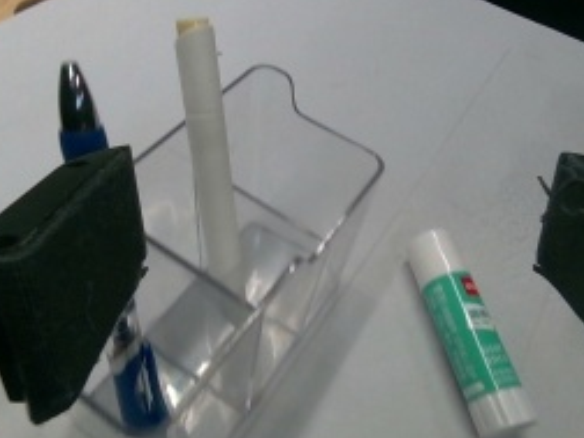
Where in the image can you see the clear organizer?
(281, 235)

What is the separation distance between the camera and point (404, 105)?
1.134ft

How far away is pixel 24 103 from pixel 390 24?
0.276m

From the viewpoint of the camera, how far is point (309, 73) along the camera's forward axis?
0.356m

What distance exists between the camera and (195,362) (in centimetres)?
22.3

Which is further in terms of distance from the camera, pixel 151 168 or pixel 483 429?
pixel 483 429

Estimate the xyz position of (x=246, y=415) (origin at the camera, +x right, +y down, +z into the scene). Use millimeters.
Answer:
(-19, 83, 211)

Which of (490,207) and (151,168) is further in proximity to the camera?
(490,207)

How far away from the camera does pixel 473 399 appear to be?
0.683 ft

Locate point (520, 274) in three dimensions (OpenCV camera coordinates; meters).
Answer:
(0.125, 0.030, 0.270)

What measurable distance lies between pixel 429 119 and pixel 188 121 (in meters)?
0.221

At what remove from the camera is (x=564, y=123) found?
1.161 feet

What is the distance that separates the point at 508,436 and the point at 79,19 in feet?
1.228

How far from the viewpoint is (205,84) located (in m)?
0.157

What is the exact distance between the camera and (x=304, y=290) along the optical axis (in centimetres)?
17.8

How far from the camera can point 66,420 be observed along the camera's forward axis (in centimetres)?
20.4

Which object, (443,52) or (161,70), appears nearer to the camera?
(161,70)

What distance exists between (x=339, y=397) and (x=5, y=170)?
212 millimetres
